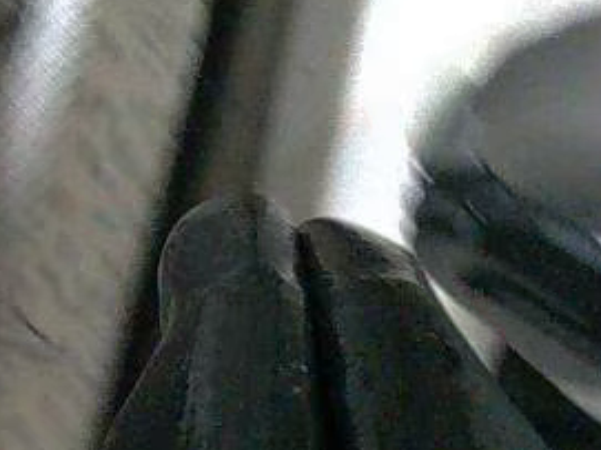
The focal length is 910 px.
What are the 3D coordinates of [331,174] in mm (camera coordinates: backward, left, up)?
(-588, -19, 34)

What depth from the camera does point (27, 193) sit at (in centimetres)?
21.4

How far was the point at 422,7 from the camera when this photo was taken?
2.007 ft

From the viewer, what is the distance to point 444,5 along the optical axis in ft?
2.006

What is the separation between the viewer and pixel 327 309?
73mm

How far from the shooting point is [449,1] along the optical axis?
0.612 m

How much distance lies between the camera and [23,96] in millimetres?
207

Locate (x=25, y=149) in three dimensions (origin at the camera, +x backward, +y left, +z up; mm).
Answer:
(-211, 66, 18)

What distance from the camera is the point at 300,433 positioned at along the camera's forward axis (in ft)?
0.201

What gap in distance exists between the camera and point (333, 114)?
1.961ft

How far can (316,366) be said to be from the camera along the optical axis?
0.223 ft
